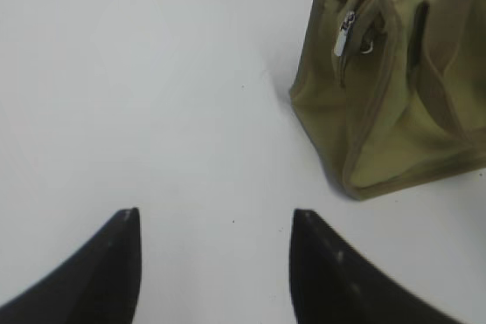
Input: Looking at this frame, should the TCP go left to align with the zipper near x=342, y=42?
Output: No.
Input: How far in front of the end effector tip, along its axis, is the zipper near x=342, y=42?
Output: 26.4 centimetres from the fingertips.
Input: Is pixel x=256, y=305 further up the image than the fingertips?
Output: No.
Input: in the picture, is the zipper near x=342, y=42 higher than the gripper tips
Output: Yes.
